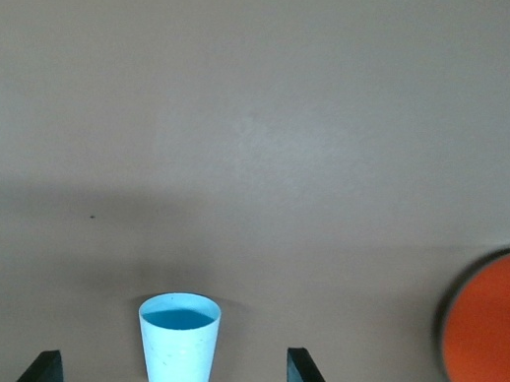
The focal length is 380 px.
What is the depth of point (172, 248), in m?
0.374
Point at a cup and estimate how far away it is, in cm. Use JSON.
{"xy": [178, 350], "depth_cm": 32.1}
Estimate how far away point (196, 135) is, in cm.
36.2
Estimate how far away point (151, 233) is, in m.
0.373
